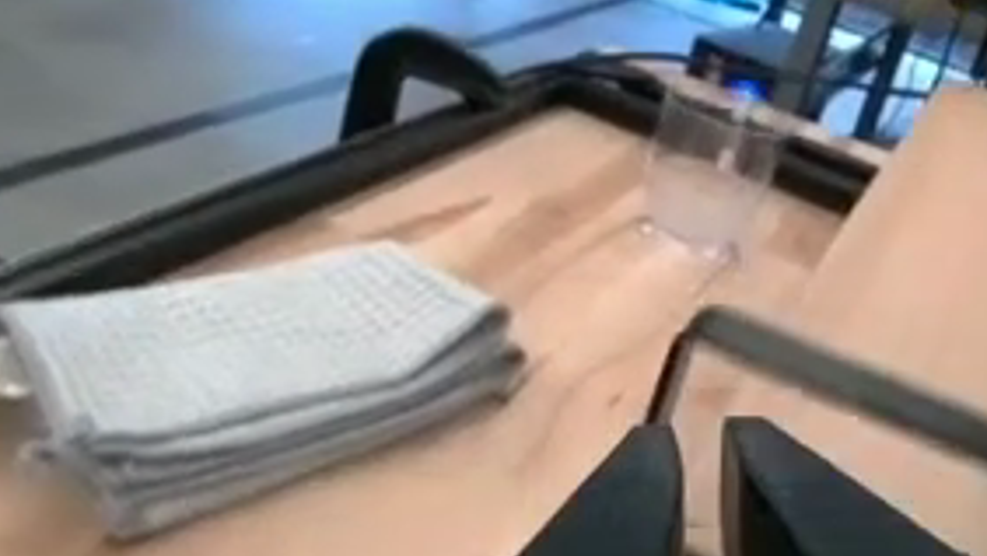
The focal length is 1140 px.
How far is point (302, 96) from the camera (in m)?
3.073
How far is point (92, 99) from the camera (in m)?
2.717
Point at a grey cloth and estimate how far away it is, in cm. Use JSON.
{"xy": [222, 382], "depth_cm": 38.2}
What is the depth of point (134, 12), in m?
3.296
